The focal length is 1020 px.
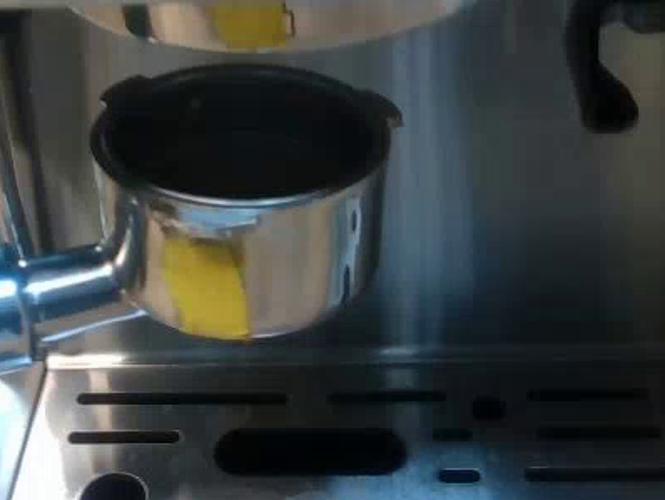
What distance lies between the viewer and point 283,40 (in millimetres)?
171

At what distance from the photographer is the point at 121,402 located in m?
0.315

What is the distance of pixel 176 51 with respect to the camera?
10.58 inches

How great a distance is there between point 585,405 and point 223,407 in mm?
109

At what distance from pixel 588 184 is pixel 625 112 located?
8.9cm

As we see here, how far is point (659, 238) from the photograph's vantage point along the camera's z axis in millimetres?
310

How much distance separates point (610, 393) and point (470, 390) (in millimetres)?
41

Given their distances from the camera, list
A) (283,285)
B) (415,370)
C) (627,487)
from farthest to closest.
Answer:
1. (415,370)
2. (627,487)
3. (283,285)

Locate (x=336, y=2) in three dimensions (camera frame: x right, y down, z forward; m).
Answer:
(0.001, -0.040, 0.168)

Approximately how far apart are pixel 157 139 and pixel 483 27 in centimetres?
9.7

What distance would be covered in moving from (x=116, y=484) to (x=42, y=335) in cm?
9.9

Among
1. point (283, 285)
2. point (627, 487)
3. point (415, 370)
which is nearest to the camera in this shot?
point (283, 285)

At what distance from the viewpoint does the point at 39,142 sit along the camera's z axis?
284 mm

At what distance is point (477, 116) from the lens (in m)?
0.285

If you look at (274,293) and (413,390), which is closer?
(274,293)

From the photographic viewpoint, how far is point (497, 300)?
32.1 cm

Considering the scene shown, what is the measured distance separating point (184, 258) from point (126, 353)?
148mm

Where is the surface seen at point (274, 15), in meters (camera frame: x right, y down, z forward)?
(-0.009, -0.038, 0.168)

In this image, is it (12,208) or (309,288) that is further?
(12,208)

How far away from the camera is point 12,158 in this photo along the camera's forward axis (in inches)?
11.18

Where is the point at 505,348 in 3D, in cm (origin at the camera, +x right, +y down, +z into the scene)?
(5.5, 3.2, 33.0)

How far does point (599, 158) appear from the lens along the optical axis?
29.4 cm

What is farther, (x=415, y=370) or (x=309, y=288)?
(x=415, y=370)
